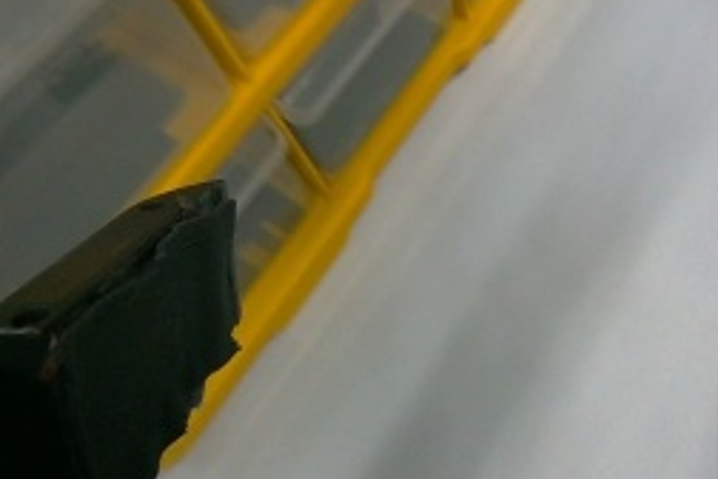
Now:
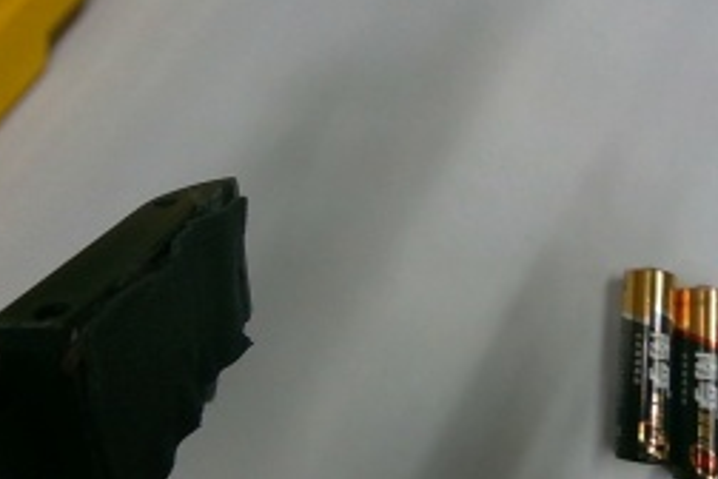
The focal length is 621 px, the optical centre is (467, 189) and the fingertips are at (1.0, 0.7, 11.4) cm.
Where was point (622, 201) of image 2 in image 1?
out of view
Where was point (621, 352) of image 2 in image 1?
out of view
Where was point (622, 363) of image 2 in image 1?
out of view
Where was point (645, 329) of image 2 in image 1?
out of view
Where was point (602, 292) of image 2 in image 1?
out of view
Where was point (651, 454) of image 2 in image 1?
out of view
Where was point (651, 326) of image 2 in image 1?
out of view
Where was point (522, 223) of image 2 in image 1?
[663, 358]
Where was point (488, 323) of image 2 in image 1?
[643, 425]
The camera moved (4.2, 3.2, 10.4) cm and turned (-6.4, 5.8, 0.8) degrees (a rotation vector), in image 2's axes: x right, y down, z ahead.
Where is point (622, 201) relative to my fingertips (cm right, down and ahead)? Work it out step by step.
In image 1: out of view, so can't triangulate
Estimated depth ≈ 18.4 cm
Right of the camera = (x − centre x) × depth ÷ focal length = (622 − 467) × 18.4 ÷ 621 = 4.6 cm
Down from the camera = (y − centre y) × depth ÷ focal length = (201 − 189) × 18.4 ÷ 621 = 0.4 cm
Offset = (right, down, depth) − fingertips = (4.6, 0.4, 18.4) − (1.0, 0.7, 11.4) = (3.6, -0.3, 7.0) cm
If I closed now, would that point be between the fingertips? no
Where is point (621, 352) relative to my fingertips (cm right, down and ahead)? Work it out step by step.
In image 1: out of view, so can't triangulate
Estimated depth ≈ 16.2 cm
Right of the camera = (x − centre x) × depth ÷ focal length = (621 − 467) × 16.2 ÷ 621 = 4.0 cm
Down from the camera = (y − centre y) × depth ÷ focal length = (352 − 189) × 16.2 ÷ 621 = 4.3 cm
Offset = (right, down, depth) − fingertips = (4.0, 4.3, 16.2) − (1.0, 0.7, 11.4) = (3.0, 3.6, 4.8) cm
If I closed now, would that point be between the fingertips? no
